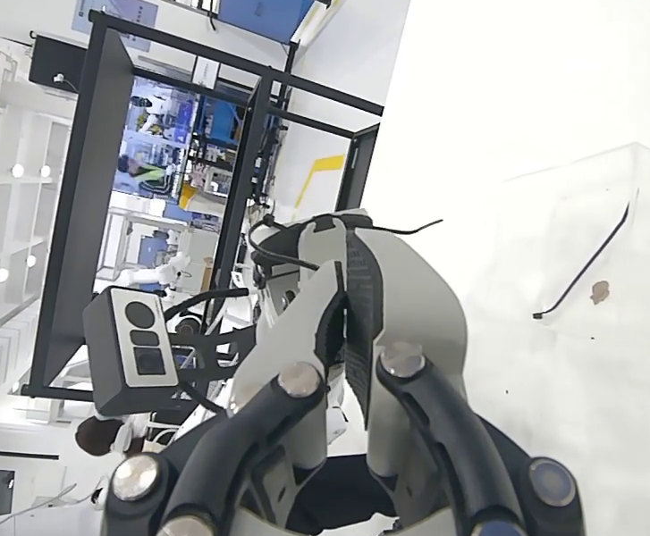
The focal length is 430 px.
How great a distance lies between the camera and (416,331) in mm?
91

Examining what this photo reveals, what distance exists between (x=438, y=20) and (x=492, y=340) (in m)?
0.38

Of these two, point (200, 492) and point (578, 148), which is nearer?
point (200, 492)

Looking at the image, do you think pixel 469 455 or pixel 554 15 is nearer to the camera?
pixel 469 455

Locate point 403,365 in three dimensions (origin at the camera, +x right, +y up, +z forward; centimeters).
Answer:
(1.4, -1.8, 8.2)

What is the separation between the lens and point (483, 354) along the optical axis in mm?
332

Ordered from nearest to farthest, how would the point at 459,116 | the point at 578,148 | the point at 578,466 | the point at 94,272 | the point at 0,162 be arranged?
the point at 578,466 < the point at 578,148 < the point at 459,116 < the point at 94,272 < the point at 0,162

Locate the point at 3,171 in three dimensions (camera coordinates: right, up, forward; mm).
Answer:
(-2713, 805, 3666)

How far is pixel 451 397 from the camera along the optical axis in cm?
7.8

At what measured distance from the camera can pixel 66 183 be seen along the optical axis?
753mm

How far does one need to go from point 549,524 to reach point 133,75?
105.5 centimetres

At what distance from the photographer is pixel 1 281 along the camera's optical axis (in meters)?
4.00

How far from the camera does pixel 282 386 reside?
0.08 metres

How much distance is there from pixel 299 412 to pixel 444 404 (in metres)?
0.03

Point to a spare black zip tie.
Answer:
(583, 271)

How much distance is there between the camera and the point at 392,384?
8.2 cm

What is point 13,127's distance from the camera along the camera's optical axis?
3608 millimetres

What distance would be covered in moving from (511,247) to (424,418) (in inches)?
10.72
